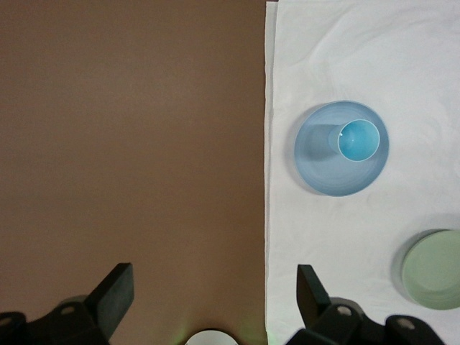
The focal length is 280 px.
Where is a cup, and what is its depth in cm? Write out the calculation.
Pixel: (357, 140)
Endpoints: (328, 140), (379, 140)
Apparent size = 379 - 328 = 51 px
Physical size ≈ 9.2 cm
Distance = focal length × physical size / apparent size = 280 × 9.2 / 51 = 50.5 cm
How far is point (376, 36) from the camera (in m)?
0.545
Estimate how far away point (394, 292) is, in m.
0.655
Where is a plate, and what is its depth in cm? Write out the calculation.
Pixel: (316, 159)
Endpoints: (293, 148), (388, 148)
Apparent size = 388 - 293 = 95 px
Physical size ≈ 19.8 cm
Distance = focal length × physical size / apparent size = 280 × 19.8 / 95 = 58.4 cm
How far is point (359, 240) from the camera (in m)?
0.631
